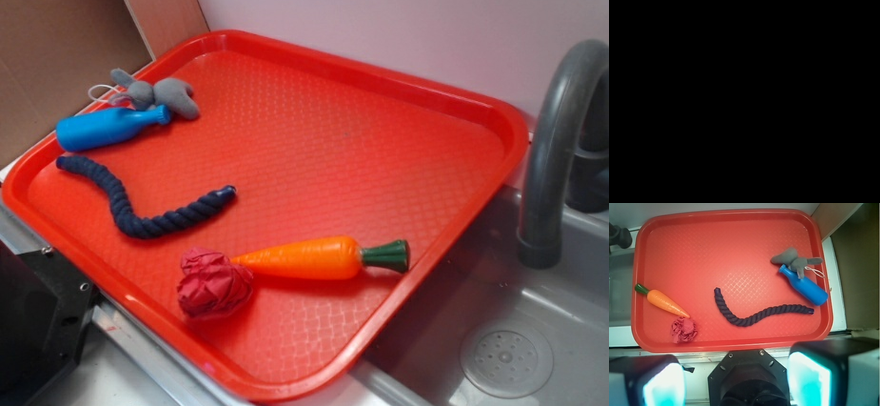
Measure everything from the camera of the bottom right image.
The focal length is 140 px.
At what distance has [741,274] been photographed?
0.299 meters

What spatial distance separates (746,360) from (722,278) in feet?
0.571

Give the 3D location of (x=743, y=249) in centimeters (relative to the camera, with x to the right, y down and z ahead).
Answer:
(1.3, -12.5, 30.5)

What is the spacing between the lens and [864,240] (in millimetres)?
235

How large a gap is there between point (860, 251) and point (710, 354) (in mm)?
365

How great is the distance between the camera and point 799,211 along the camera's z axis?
30.7cm

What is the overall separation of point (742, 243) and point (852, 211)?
0.691ft

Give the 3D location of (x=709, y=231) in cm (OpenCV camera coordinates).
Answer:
(-6.2, -16.9, 30.6)

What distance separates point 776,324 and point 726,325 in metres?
0.104

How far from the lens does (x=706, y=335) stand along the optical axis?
28.4 centimetres

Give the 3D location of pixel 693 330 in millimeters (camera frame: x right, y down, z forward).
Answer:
(-83, 46, 262)

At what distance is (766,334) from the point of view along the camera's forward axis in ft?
0.949

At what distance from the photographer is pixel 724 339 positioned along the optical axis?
0.932 feet

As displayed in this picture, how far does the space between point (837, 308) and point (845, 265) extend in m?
0.100

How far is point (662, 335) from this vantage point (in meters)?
0.281

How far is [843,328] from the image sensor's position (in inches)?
12.14

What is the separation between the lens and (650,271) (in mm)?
293

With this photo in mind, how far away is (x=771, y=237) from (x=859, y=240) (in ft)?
0.586
